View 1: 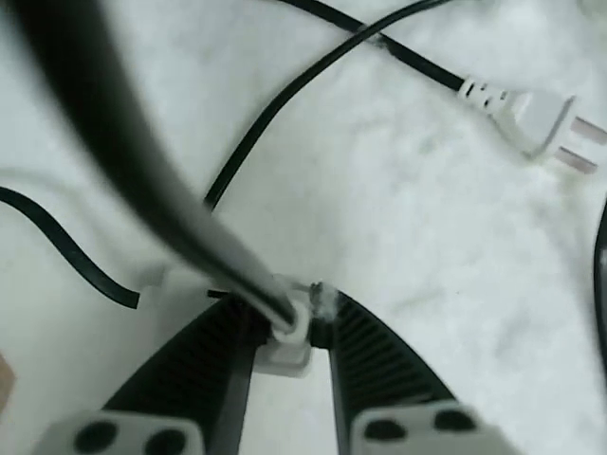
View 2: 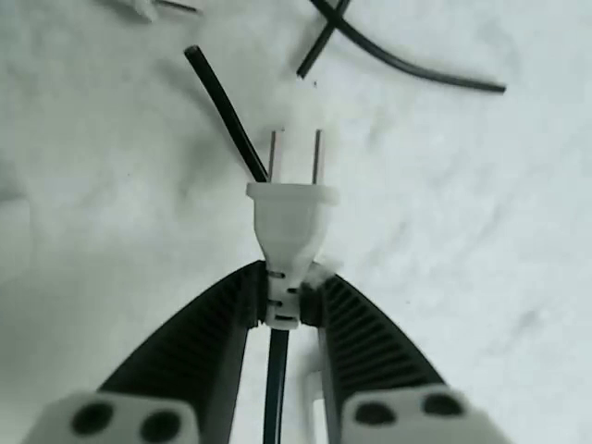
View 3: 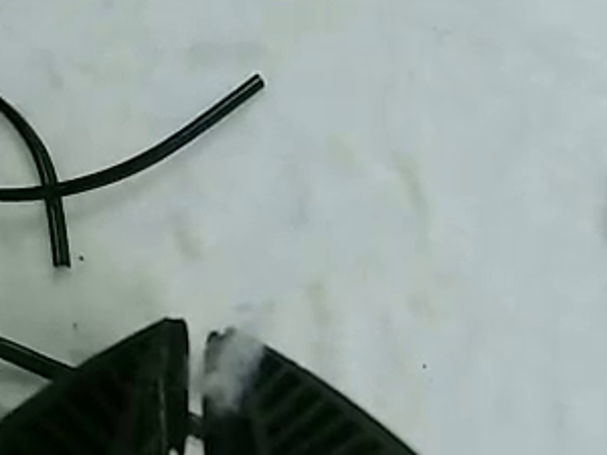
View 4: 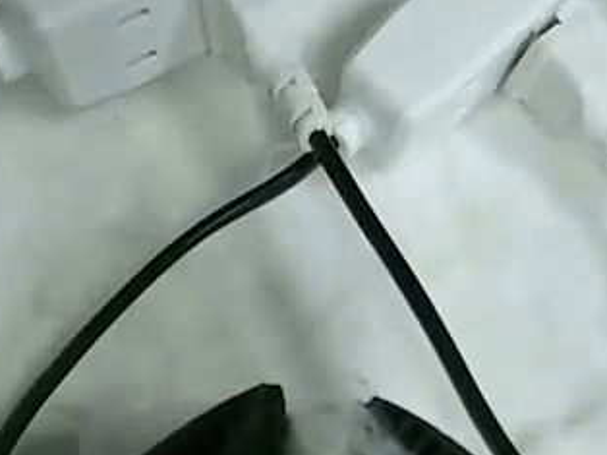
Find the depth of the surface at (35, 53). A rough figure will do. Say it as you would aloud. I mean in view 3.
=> Two hundred fifty-eight millimetres.
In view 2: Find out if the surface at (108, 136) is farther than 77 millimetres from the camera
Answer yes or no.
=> Yes.
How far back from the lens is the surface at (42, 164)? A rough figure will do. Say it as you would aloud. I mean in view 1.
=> One hundred forty-eight millimetres.
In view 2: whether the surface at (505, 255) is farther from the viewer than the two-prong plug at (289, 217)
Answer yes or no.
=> Yes.
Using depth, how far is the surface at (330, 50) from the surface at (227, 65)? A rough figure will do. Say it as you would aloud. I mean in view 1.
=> Thirty-seven millimetres.
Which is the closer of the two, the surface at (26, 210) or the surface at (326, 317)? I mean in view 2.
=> The surface at (326, 317).
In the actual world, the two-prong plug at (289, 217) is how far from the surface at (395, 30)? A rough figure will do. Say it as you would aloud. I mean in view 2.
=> Seventy-seven millimetres.
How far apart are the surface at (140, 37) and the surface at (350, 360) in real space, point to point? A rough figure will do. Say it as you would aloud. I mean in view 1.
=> One hundred thirty-one millimetres.
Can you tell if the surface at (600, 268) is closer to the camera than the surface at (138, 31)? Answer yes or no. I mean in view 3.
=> Yes.
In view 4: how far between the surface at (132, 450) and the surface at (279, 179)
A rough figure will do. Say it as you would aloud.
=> Fifty-eight millimetres.
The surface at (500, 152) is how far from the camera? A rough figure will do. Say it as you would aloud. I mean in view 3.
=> Two hundred twenty millimetres.
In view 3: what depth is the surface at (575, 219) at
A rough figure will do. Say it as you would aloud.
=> Two hundred twelve millimetres.
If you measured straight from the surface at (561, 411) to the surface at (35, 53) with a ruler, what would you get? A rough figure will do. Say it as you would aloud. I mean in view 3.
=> One hundred seventy millimetres.
